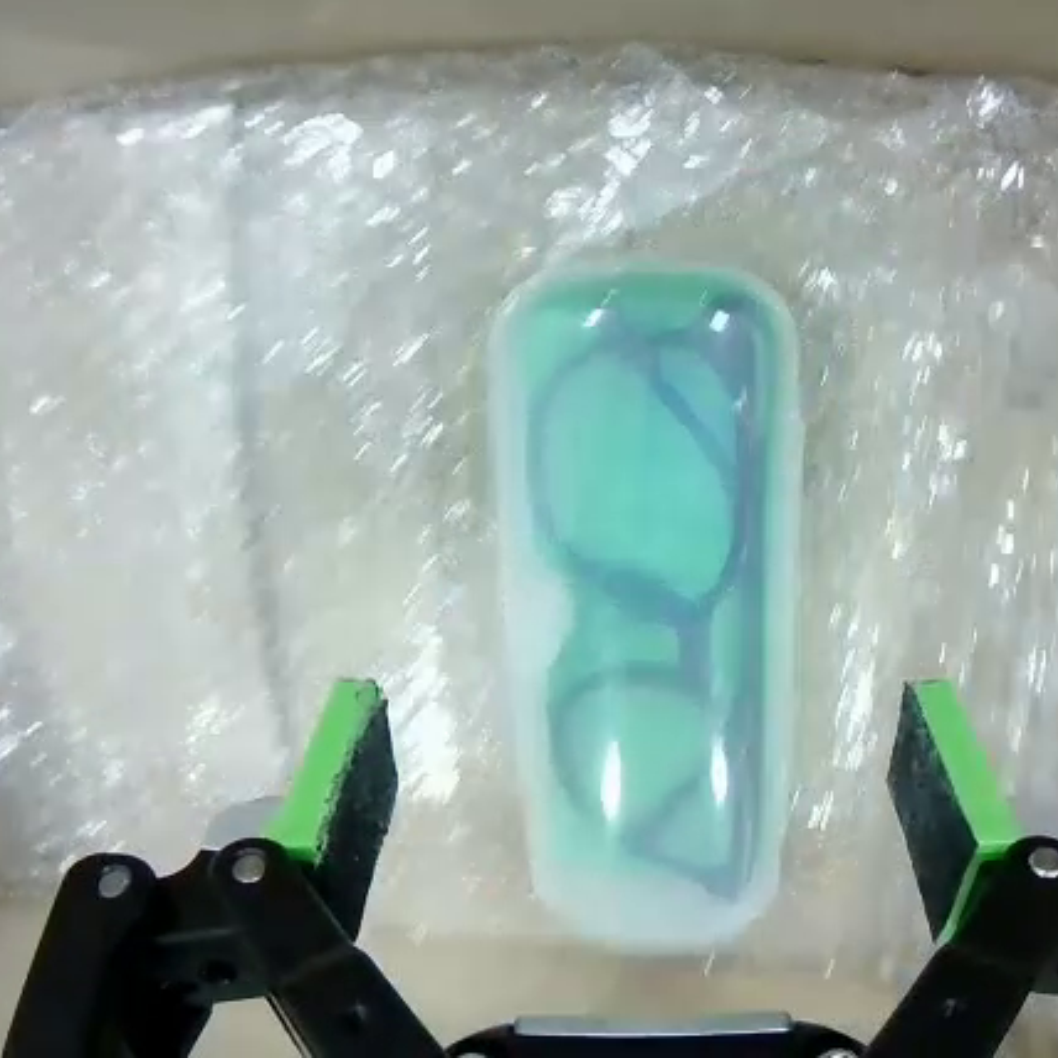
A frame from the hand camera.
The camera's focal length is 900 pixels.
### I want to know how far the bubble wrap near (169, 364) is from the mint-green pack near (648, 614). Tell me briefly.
13.1 cm or so.

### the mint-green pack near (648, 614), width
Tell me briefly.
Just about 6.5 cm.

